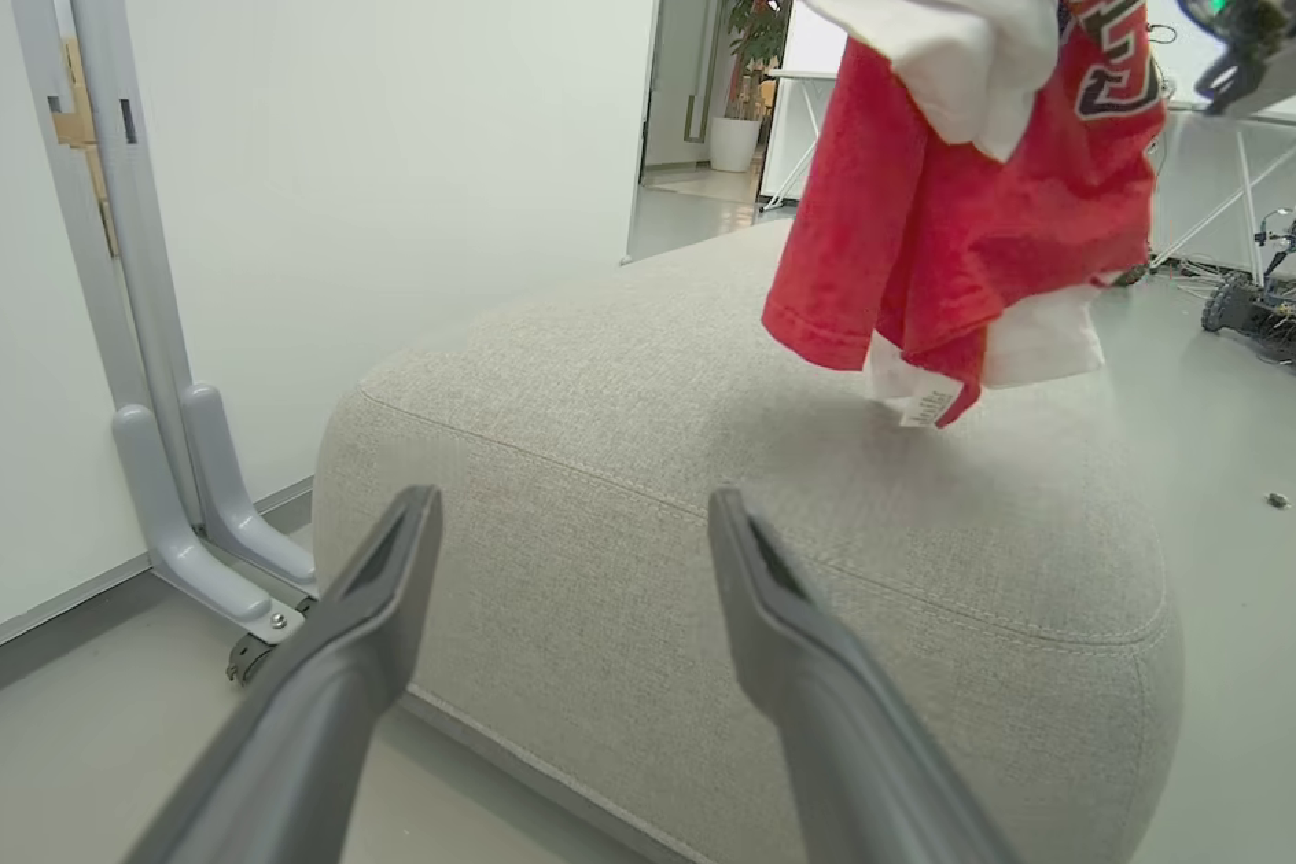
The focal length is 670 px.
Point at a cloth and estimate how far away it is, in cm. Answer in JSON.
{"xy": [942, 235], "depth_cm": 29.6}
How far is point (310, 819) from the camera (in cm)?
6.4
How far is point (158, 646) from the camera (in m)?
0.67
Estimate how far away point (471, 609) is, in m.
0.43
